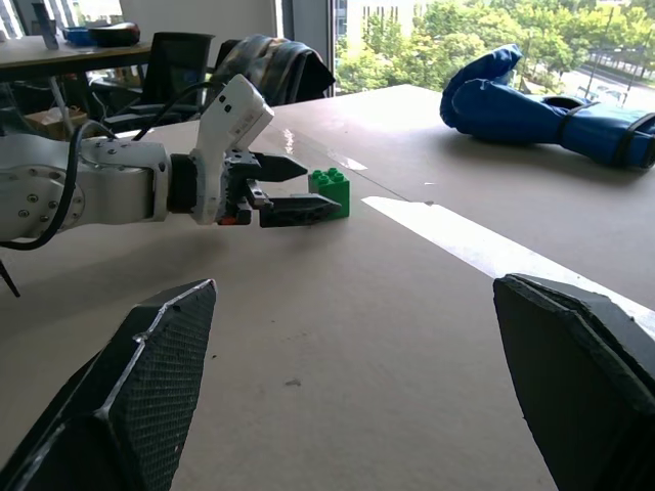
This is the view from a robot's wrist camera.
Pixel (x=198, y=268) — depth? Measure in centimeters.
The camera is 32.8 cm from pixel (x=198, y=268).
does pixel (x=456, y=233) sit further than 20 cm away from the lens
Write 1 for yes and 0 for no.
1
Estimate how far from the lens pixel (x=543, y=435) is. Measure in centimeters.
7.7 cm, roughly.
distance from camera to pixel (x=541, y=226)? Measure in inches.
The camera is 14.5 in from pixel (x=541, y=226).
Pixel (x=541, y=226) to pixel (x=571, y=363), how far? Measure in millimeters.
Roughly 341 mm in a straight line.
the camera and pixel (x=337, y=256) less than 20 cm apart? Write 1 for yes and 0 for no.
0
